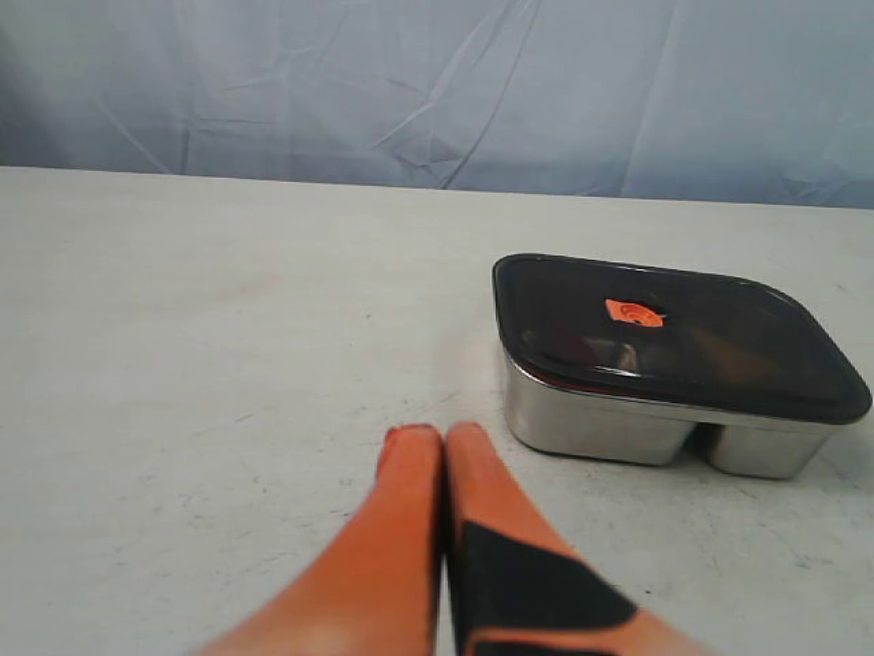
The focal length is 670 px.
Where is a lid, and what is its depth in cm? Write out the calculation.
Pixel: (705, 340)
Edges: (497, 312), (846, 360)
Size in pixels = sqrt((846 - 497)^2 + (360 - 312)^2) = 352 px
True size: about 21.7 cm
Distance from the camera = focal length * true size / size in pixels = 670 * 21.7 / 352 = 41.3 cm
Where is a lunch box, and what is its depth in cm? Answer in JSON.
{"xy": [632, 358], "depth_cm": 39.1}
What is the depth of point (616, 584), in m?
0.350
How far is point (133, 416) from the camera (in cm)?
40.8
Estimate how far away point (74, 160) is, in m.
0.753
